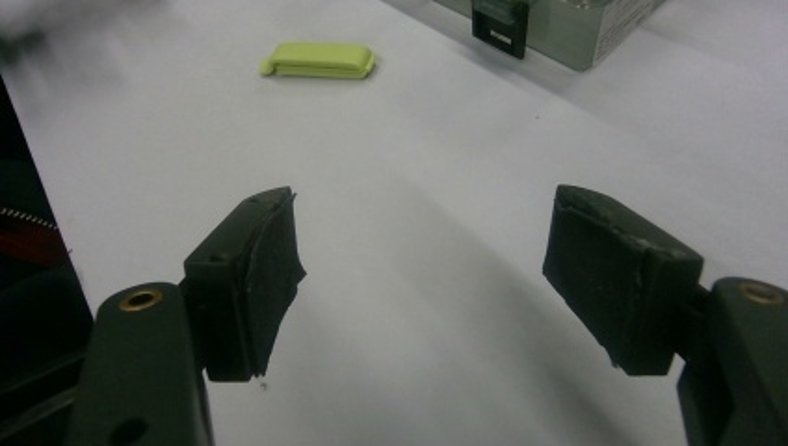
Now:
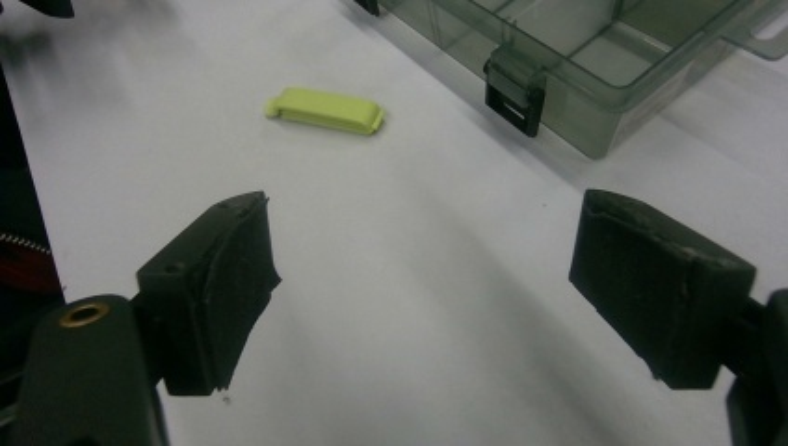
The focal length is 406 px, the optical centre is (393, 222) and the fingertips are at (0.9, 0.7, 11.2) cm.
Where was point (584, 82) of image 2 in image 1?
out of view
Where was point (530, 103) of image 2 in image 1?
[515, 18]
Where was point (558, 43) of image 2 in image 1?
out of view
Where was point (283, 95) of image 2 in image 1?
[277, 51]
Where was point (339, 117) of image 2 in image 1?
[332, 62]
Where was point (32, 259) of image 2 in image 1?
[33, 231]
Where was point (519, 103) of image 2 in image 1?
[504, 20]
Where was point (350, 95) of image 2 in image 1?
[341, 42]
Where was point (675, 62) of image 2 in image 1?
out of view
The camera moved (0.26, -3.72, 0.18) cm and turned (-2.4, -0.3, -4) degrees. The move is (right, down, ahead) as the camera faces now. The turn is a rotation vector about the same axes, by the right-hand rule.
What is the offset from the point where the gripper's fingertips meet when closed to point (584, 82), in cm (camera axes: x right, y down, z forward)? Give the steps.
In image 1: out of view, so can't triangulate
Estimated depth ≈ 13.3 cm
Right of the camera = (x − centre x) × depth / focal length = (584 − 393) × 13.3 / 406 = 6.3 cm
Down from the camera = (y − centre y) × depth / focal length = (82 − 222) × 13.3 / 406 = -4.6 cm
From the fingertips = (right, down, depth) − fingertips = (6.3, -4.6, 13.3) − (0.9, 0.7, 11.2) = (5.4, -5.3, 2.1) cm
Between the fingers? no
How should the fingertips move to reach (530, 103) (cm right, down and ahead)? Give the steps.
In image 1: (515, 18)
Lens distortion: small
Corrected for the turn = (515, 18) rotated by (2.4, 0.3, 4) degrees = (535, 5)
Parallax in y = 5 − 103 = -98 px
Pixels from centre = 5 − 222 = -217 px
Depth = (focal length × move down − pixels from centre × move ahead) / parallax = (406 × (-3.72) − (-217) × 0.18) / (-98) = (-1510.32 − (-39.06)) / (-98) = -1471.26 / (-98) = 15.0 cm
Right of the camera = (x − centre x) × depth / focal length = (530 − 393) × 15.0 / 406 = 5.1 cm
Down from the camera = (y − centre y) × depth / focal length = (103 − 222) × 15.0 / 406 = -4.4 cm
From the fingertips = (right, down, depth) − fingertips = (5.1, -4.4, 15.0) − (0.9, 0.7, 11.2) = (4.2, -5.1, 3.8) cm
Between the fingers? no
